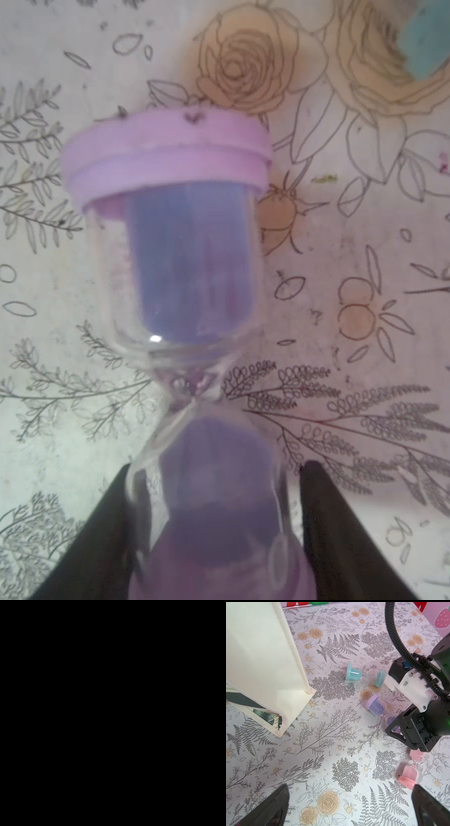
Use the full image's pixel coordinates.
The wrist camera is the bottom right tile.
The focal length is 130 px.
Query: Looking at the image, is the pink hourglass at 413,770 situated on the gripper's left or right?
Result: I'm going with right.
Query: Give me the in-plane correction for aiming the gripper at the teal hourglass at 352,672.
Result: Roughly 2 mm to the right and 40 mm up.
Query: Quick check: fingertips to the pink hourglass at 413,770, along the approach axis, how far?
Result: 125 mm ahead.
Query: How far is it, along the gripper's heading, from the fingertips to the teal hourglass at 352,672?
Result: Still 266 mm.
